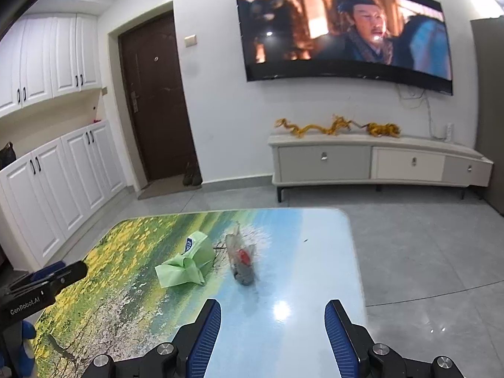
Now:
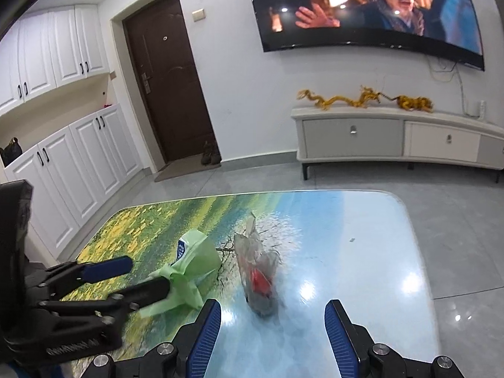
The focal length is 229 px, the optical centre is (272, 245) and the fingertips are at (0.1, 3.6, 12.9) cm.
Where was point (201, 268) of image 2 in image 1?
[203, 260]
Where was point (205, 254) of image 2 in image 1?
[206, 249]
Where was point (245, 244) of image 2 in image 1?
[234, 241]
